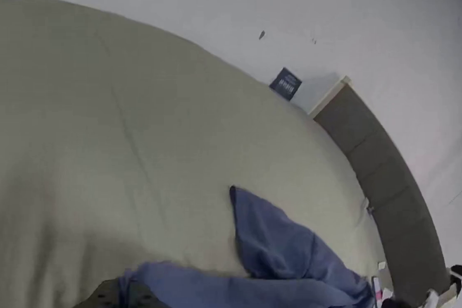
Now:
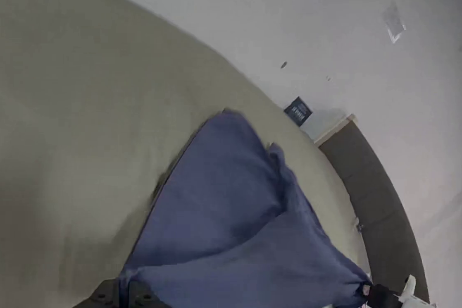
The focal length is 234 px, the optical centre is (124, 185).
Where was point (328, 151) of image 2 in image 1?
[326, 123]
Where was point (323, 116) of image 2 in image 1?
[315, 84]
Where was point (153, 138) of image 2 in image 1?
[50, 259]
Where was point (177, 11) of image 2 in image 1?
[124, 0]
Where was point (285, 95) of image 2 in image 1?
[269, 68]
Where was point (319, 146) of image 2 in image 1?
[315, 118]
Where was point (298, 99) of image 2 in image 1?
[284, 70]
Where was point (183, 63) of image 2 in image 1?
[123, 78]
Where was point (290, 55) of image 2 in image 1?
[267, 23]
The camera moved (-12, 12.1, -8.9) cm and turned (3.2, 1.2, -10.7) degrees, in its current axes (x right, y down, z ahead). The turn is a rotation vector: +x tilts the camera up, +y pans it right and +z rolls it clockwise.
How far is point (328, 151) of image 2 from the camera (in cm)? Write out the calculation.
Same point in image 1: (326, 123)
Lens distortion: too large to triangulate
Depth ≈ 106.4 cm
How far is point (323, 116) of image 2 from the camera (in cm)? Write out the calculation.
Same point in image 1: (315, 84)
Lens distortion: too large to triangulate
Depth ≈ 107.2 cm
